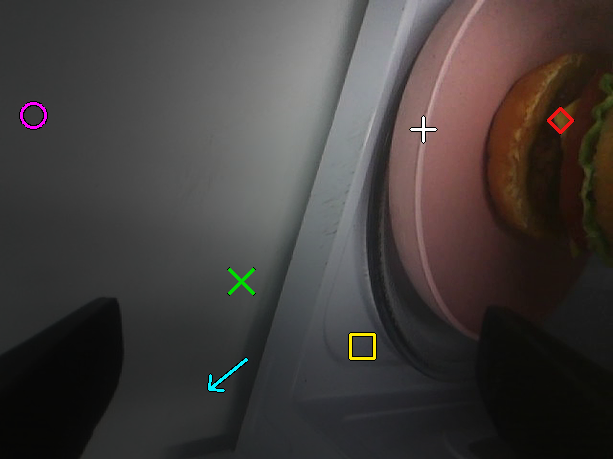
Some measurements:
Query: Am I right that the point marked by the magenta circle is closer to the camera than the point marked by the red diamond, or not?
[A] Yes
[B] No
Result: [A] Yes
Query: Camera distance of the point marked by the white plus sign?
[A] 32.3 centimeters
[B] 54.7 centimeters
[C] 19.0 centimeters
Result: [C] 19.0 centimeters
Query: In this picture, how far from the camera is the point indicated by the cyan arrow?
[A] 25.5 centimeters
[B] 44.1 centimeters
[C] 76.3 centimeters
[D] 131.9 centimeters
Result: [A] 25.5 centimeters
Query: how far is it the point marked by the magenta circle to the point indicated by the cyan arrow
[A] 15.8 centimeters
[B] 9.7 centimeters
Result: [A] 15.8 centimeters
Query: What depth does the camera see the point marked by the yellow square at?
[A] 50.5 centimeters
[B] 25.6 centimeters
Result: [B] 25.6 centimeters
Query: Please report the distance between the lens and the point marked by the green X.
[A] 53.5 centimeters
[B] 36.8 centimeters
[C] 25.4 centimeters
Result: [C] 25.4 centimeters
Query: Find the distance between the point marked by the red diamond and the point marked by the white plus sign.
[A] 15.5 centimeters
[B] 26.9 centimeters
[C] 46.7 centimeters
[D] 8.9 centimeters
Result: [D] 8.9 centimeters
